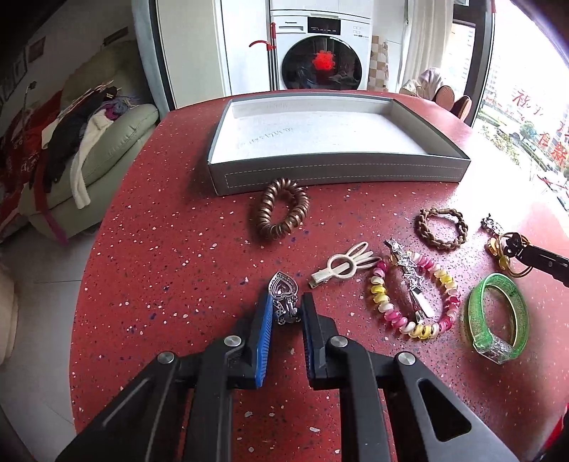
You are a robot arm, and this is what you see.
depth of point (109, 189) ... 713 mm.
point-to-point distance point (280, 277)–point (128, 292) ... 124 mm.
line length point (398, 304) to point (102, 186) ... 1078 mm.
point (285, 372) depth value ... 107 mm.
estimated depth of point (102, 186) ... 681 mm.
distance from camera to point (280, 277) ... 138 mm.
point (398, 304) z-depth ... 127 mm.
